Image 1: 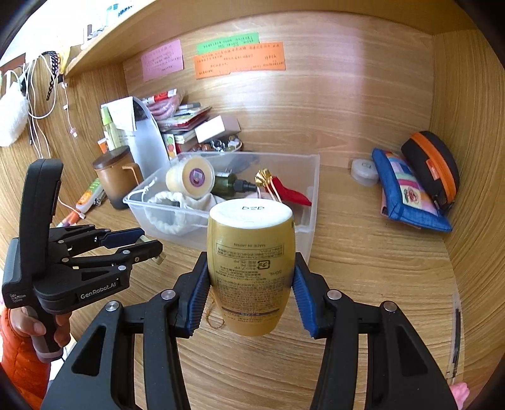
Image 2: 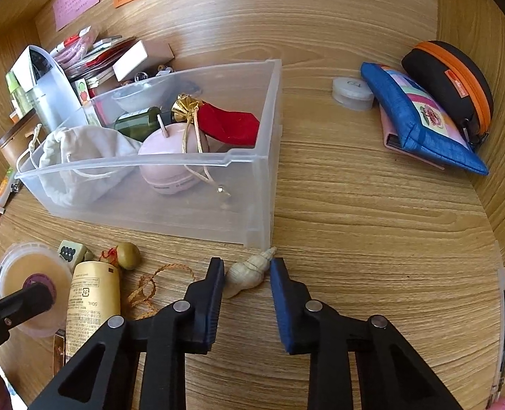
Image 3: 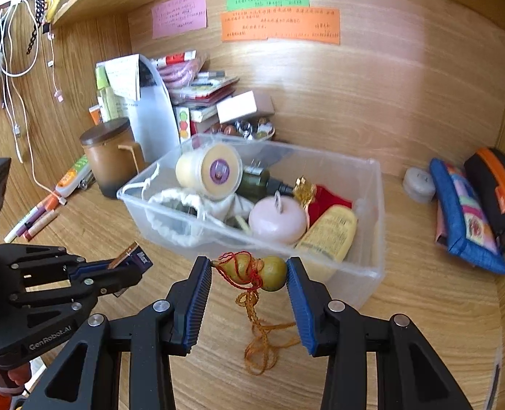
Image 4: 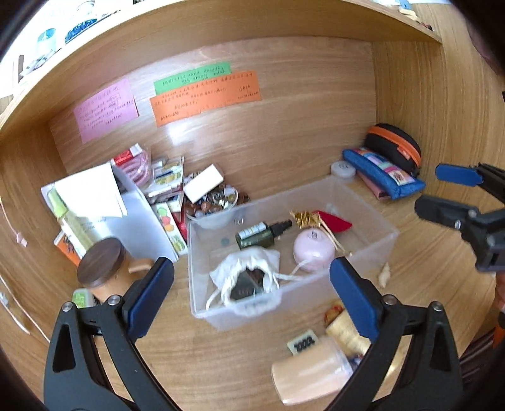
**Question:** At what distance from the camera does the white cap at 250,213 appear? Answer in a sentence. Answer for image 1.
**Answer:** From the look of it, the white cap at 250,213 is 9.6 centimetres from the camera.

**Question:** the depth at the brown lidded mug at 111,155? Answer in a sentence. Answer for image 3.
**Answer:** The estimated depth of the brown lidded mug at 111,155 from the camera is 27.9 centimetres.

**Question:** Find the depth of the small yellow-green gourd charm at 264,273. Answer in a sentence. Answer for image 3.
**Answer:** The distance between the lens and the small yellow-green gourd charm at 264,273 is 10.9 centimetres.

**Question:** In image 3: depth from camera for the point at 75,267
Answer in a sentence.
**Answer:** Relative to the camera, the point at 75,267 sits at a depth of 12.6 centimetres.

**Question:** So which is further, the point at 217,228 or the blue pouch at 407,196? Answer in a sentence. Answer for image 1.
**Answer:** Of the point at 217,228 and the blue pouch at 407,196, the more distant from the viewpoint is the blue pouch at 407,196.

